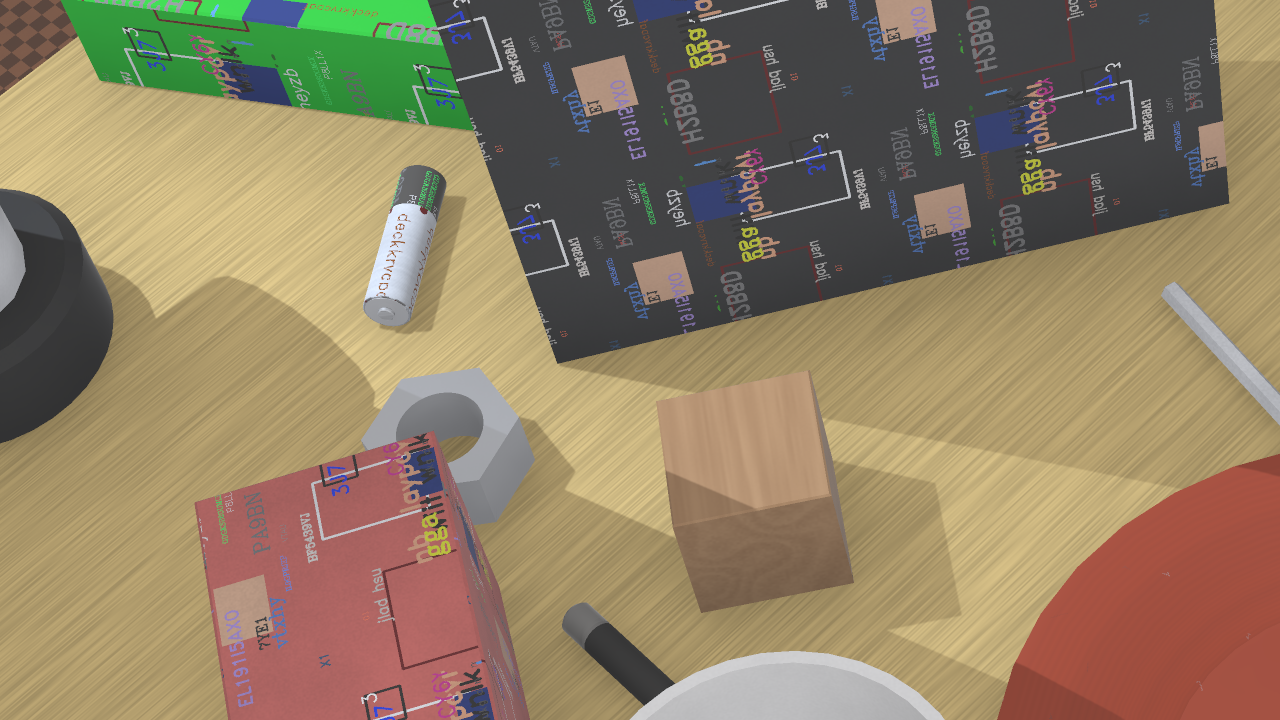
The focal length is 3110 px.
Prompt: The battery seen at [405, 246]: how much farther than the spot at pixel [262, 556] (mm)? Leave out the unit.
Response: 135

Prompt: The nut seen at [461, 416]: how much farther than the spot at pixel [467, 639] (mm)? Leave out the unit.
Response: 125

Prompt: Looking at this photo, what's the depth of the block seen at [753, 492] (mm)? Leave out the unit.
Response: 790

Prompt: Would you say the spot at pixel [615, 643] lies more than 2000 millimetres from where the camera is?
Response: no

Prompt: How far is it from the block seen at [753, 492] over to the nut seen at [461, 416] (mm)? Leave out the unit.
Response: 110

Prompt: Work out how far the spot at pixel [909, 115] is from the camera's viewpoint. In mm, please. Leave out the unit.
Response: 822

